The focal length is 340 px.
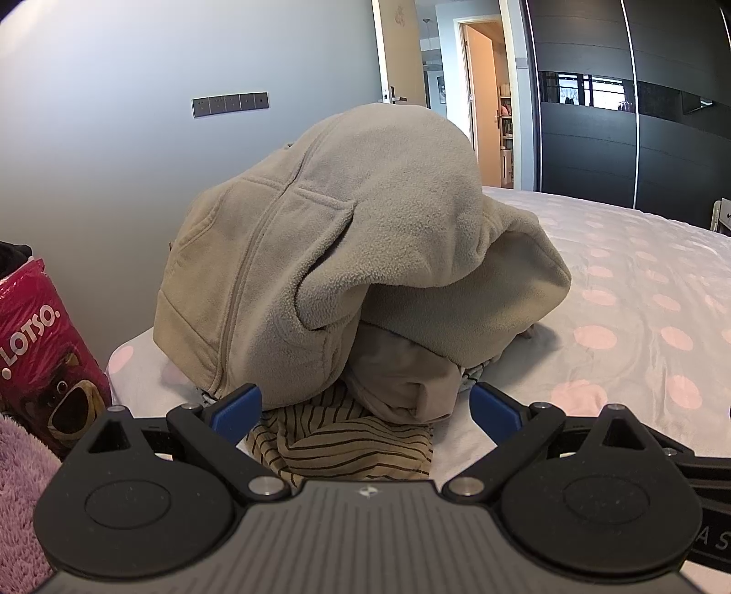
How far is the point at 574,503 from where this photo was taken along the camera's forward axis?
4.9 centimetres

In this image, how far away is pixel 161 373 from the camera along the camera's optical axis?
1.414 ft

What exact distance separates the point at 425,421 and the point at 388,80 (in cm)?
206.8

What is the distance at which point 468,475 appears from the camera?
0.064 metres

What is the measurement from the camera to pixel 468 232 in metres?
0.231

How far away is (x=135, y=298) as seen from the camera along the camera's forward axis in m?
1.151

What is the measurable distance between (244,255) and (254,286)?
0.040 m

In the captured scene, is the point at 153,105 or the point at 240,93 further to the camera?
the point at 240,93

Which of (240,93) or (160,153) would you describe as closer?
(160,153)

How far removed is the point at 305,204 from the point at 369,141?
71mm

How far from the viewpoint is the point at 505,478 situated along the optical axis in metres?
0.063

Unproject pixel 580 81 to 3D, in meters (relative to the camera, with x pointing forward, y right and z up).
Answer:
(1.640, 1.473, 1.568)

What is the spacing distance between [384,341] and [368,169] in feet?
0.466

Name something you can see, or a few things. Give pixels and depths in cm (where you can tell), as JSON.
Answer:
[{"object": "tan garment", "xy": [402, 375], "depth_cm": 28.0}, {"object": "beige fleece jacket", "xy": [366, 247], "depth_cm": 20.0}, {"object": "red Lotso bag", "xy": [41, 347]}]

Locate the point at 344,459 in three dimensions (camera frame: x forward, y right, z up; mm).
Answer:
(271, -20, -128)

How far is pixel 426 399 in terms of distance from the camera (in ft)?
0.898

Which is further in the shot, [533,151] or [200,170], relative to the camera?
[533,151]

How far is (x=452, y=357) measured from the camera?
295 millimetres
